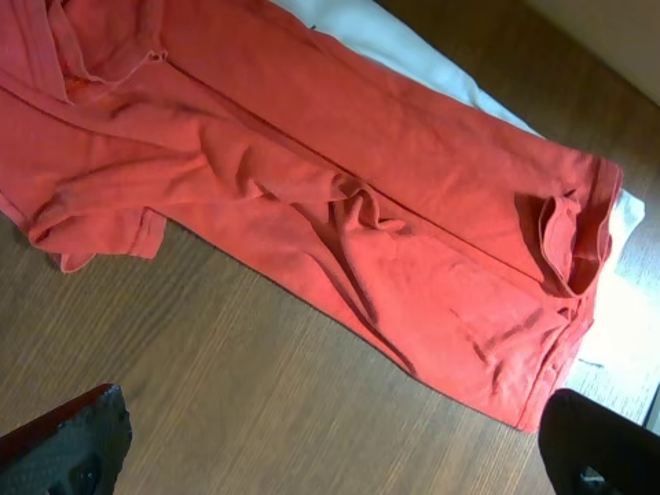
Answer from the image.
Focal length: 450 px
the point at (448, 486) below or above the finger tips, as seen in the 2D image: below
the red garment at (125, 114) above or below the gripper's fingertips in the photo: above
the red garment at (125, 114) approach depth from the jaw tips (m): 0.207
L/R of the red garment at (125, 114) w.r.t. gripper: left
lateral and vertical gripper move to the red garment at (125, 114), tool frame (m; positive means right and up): (-0.129, 0.031)
